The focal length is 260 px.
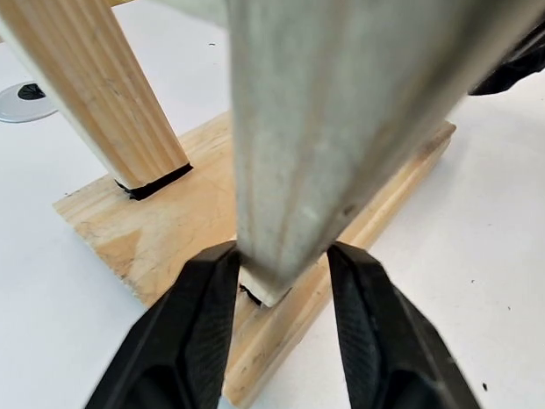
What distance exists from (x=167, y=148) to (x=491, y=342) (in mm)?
209

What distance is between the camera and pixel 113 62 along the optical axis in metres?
0.118

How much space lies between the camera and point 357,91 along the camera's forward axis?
0.131ft

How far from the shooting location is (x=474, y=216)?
19.6cm

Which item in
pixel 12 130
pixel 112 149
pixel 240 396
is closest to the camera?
pixel 240 396

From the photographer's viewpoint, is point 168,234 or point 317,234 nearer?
point 317,234

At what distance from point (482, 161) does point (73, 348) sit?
32.2 cm

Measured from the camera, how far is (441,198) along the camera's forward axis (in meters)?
0.205

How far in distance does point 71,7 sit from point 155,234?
3.75 inches

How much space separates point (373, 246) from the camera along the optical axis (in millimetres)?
171

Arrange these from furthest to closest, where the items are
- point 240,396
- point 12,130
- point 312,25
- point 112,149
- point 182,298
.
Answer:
point 12,130 → point 112,149 → point 240,396 → point 182,298 → point 312,25

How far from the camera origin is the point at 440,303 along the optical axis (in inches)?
5.93

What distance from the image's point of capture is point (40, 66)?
0.106 meters

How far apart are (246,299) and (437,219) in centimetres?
15.5

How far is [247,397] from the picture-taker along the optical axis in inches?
3.86

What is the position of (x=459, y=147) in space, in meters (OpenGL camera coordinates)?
(0.173, 0.053, -0.248)

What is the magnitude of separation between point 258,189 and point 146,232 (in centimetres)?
10.2

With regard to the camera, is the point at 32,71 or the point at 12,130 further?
the point at 12,130

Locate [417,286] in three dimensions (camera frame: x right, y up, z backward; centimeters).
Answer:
(8.7, -5.0, -15.6)

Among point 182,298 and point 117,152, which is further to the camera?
point 117,152

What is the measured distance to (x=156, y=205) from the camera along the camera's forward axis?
0.495ft

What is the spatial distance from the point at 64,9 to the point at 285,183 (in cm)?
10.9

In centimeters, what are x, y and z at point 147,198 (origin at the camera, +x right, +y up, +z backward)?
(-7.2, 0.3, -15.4)
